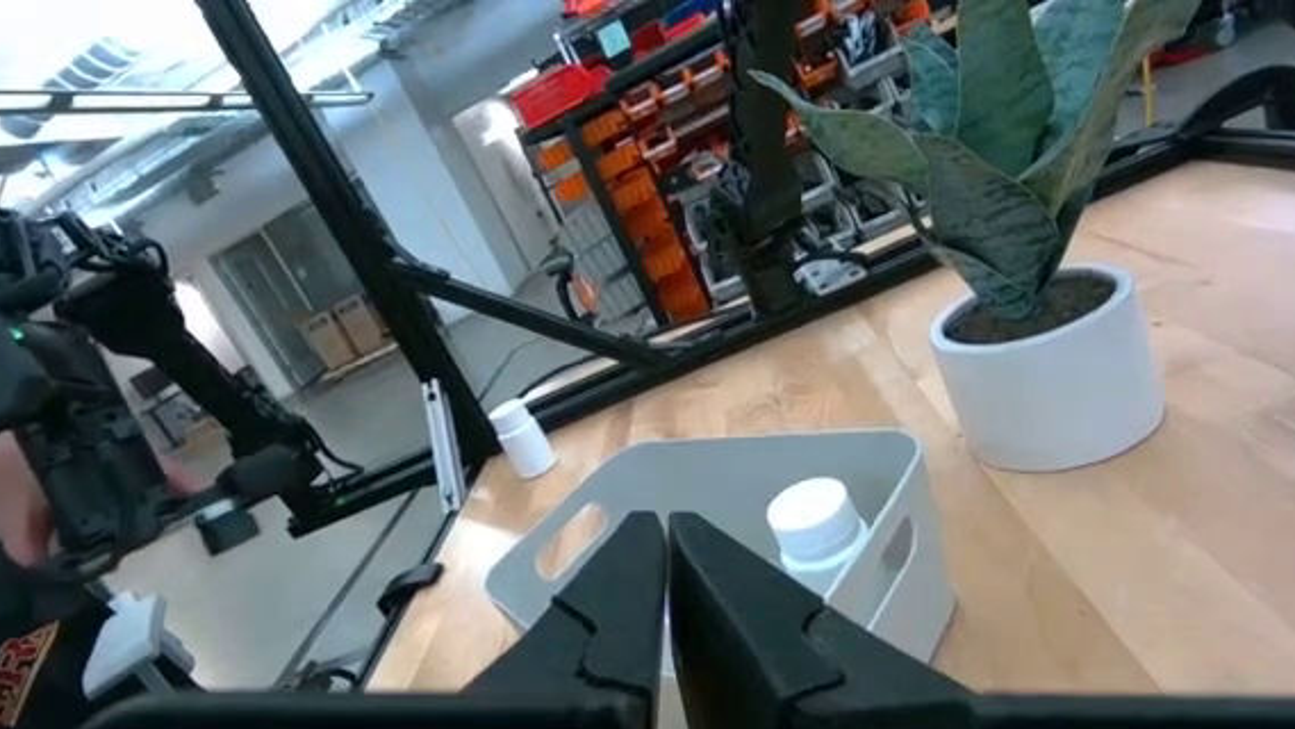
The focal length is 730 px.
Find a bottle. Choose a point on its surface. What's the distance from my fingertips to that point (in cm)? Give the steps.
Where the fingertips would meet: at (657, 537), depth ≈ 10.9 cm
Bottle: at (813, 515), depth ≈ 31.1 cm
Forward = object depth - fingertip depth = 31.1 - 10.9 = 20.2 cm
Right of the fingertips ≈ 8.6 cm
Down from the fingertips ≈ 2.5 cm
Total distance = √(forward² + right² + down²) = √(20.2² + 8.6² + 2.5²) = 22.1 cm
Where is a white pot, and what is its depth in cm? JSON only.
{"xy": [1054, 395], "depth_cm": 35.9}
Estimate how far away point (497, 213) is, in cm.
513.4
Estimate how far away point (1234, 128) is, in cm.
63.2
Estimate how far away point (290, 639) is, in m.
2.811
